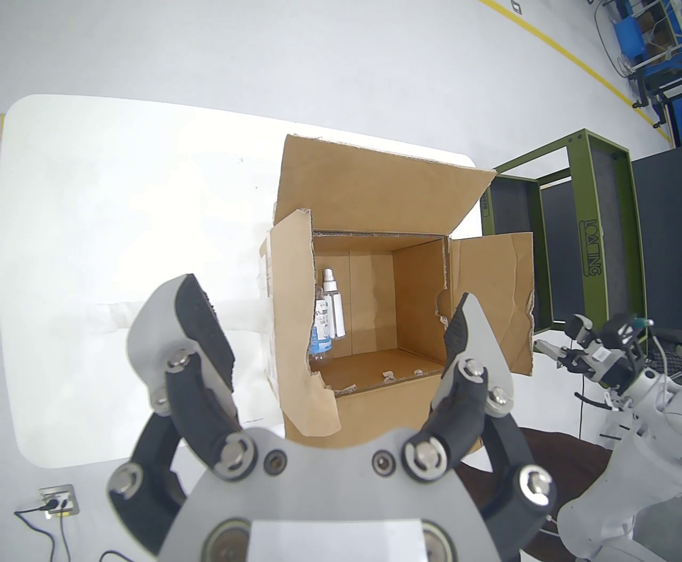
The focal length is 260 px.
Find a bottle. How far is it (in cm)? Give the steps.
Location: (330, 289)
Opposite edges: (327, 268), (339, 338)
Size in the image = √((339 − 327)² + (338 − 268)²) = 71 px
Real size ≈ 13.8 cm
Distance = focal length × real size ÷ size in the image = 260 × 13.8 ÷ 71 = 50.5 cm
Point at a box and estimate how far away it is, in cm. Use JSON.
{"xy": [375, 217], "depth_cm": 35.9}
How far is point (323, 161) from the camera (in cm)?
26.7
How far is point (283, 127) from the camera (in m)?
0.498
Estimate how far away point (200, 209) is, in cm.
44.0
